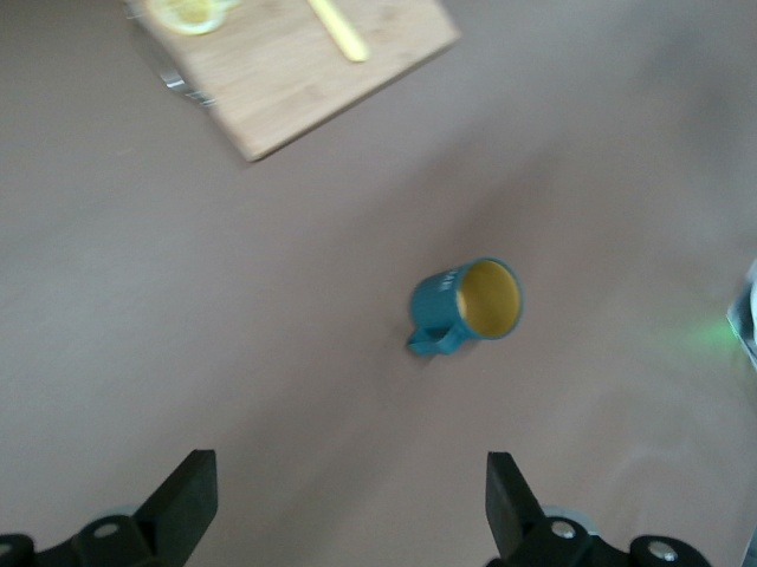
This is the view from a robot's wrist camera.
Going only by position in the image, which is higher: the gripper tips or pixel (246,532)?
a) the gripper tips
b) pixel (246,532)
a)
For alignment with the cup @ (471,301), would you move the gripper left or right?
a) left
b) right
b)
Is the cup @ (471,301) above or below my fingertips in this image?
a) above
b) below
a)
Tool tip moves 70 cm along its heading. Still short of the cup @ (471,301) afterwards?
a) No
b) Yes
a)
